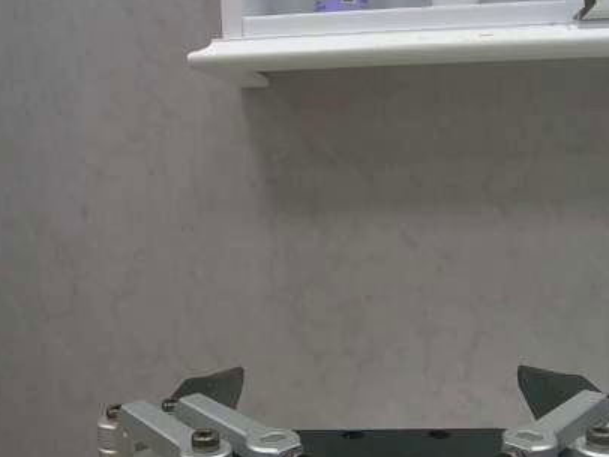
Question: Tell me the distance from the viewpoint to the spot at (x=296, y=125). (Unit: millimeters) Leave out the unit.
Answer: 573

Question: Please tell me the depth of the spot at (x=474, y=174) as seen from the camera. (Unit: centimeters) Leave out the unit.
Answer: 54.1

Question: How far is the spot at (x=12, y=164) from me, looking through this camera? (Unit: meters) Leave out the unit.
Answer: 0.643

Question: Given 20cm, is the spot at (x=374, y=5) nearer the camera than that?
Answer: no

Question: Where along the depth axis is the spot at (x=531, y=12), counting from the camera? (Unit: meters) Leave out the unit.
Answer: 0.428

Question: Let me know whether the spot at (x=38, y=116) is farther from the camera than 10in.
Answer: yes

